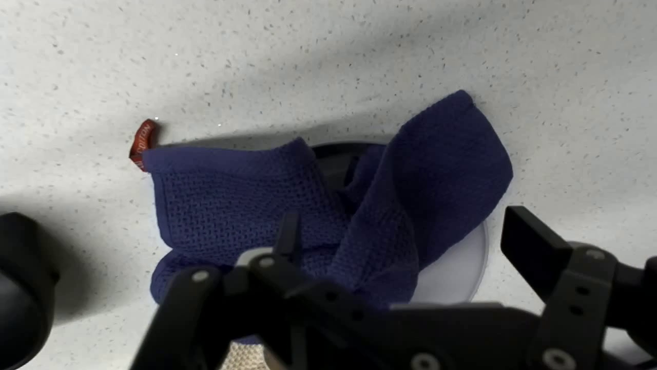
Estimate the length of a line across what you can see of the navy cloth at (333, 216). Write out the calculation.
Actual span ≈ 25.3 cm
Opposite edges: (170, 247), (509, 183)
Span in pixels = sqrt((509 - 170)^2 + (247 - 183)^2) = 345 px
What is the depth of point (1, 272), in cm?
22.4
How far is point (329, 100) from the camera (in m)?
0.27
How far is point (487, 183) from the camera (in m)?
0.28
